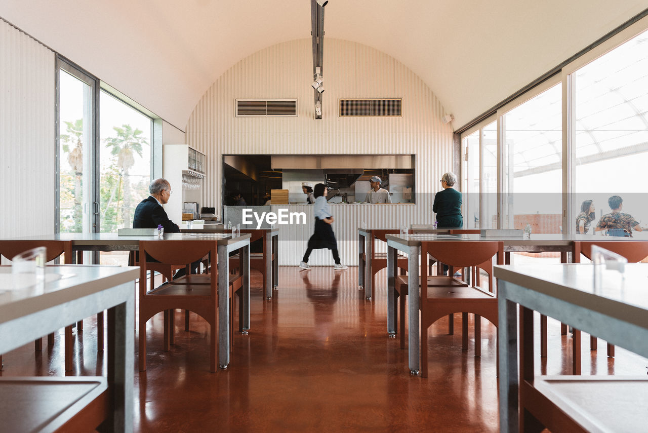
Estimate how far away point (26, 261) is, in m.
0.865
